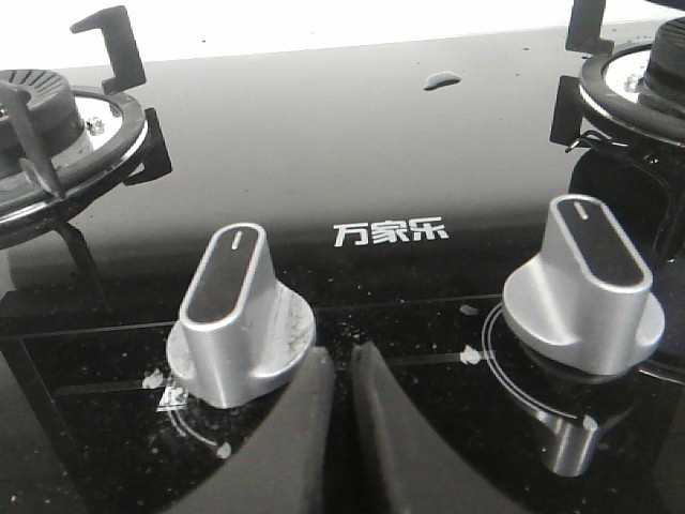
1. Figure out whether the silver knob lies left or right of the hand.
Left
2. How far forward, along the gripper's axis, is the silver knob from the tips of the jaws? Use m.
0.025 metres
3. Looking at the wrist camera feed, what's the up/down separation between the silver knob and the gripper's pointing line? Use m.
Up by 0.006 metres
